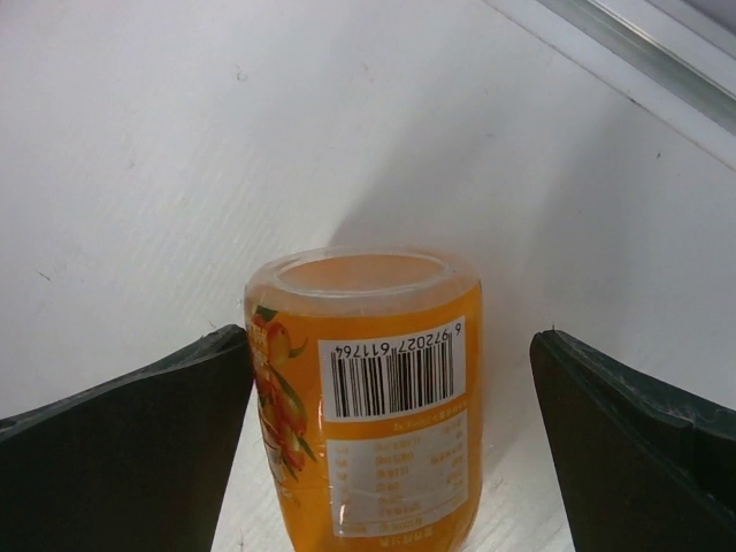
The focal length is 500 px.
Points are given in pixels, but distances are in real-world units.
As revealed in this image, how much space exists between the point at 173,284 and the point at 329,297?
106 mm

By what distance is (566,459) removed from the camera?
117 millimetres

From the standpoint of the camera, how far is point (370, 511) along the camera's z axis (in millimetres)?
116

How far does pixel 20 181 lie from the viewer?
21.1 cm

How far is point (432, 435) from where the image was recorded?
0.12 metres

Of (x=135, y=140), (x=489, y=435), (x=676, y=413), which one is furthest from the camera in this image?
(x=135, y=140)

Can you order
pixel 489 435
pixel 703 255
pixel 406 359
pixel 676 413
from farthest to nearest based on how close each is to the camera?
pixel 489 435 → pixel 703 255 → pixel 406 359 → pixel 676 413

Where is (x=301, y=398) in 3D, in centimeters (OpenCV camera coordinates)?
(-1.5, 2.7, 11.3)

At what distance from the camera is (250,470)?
19.4 cm

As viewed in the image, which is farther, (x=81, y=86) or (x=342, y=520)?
(x=81, y=86)

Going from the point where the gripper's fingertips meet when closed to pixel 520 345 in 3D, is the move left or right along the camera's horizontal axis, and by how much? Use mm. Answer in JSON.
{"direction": "right", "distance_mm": 44}

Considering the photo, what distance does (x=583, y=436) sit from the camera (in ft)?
0.35

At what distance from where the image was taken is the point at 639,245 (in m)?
0.15

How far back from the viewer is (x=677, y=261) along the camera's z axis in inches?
5.91

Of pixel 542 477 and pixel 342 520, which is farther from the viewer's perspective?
pixel 542 477

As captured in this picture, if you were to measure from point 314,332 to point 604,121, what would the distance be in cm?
11.5

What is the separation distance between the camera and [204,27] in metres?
0.19

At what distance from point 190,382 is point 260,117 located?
0.11 m

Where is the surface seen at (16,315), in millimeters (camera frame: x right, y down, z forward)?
(-146, 17, 216)

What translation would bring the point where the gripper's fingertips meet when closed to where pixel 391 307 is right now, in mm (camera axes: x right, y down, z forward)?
(-2, -11, -41)

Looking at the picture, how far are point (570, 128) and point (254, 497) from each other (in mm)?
175

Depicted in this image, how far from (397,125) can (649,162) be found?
82 millimetres

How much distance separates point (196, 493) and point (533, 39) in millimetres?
160

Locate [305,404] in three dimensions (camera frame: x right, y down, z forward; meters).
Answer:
(-0.014, 0.029, 0.113)

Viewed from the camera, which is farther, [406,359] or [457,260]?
[457,260]

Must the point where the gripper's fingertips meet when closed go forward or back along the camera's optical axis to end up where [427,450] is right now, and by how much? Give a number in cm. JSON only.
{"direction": "back", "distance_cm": 3.3}

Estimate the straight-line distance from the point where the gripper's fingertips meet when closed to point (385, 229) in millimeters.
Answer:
42
